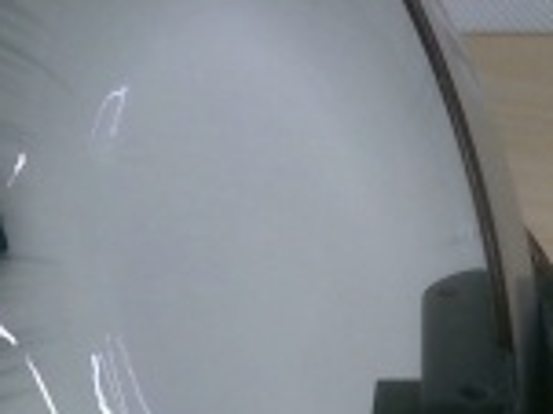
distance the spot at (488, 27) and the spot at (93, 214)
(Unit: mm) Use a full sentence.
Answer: In the real scene, the spot at (488, 27) and the spot at (93, 214) are separated by 133 millimetres, point to point.
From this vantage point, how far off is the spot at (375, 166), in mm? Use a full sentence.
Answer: From the look of it, the spot at (375, 166) is 153 millimetres from the camera.
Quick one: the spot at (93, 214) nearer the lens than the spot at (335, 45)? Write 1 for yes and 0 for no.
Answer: 0
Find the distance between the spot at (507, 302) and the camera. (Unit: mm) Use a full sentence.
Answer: The z-distance from the camera to the spot at (507, 302) is 89 millimetres.
